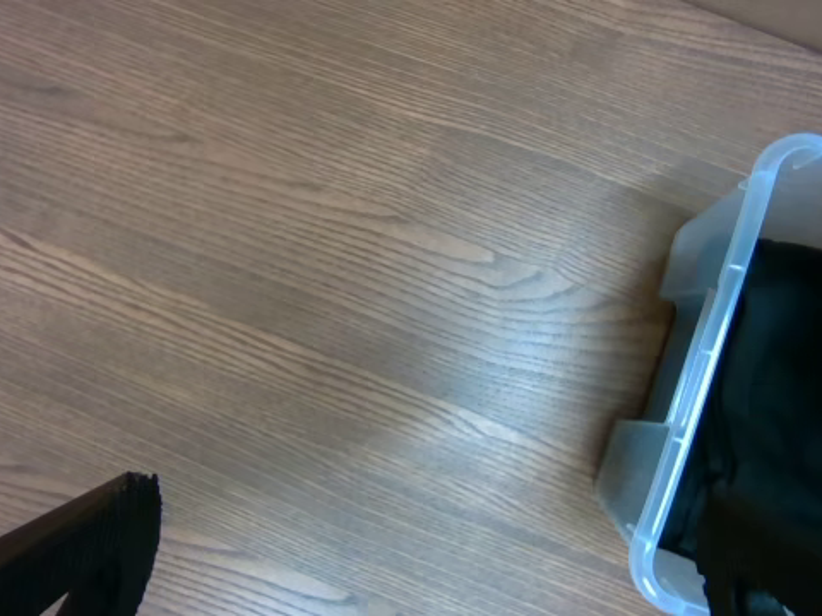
Input: If you want to line up with the container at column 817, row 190, is it a left or a right move?
[A] right [B] left
Output: [A] right
Input: How far does the TCP still need to travel forward to reach the level of the container?
[A] 27cm [B] 5cm [C] 8cm [D] 15cm
Output: [A] 27cm
